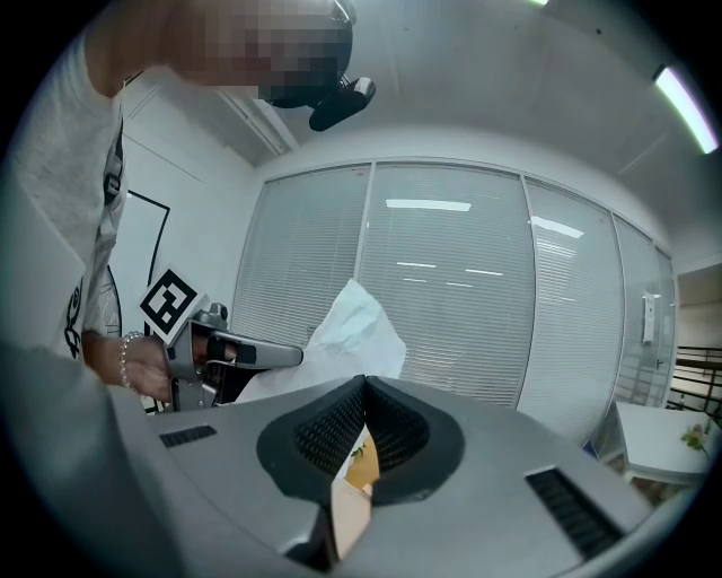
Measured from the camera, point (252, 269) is 1.41 metres away.
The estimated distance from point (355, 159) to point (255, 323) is 1.63 metres.
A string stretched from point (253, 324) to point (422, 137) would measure 2.17 metres.
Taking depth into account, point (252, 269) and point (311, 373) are 1.57 metres apart.
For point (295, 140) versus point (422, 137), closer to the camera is point (422, 137).
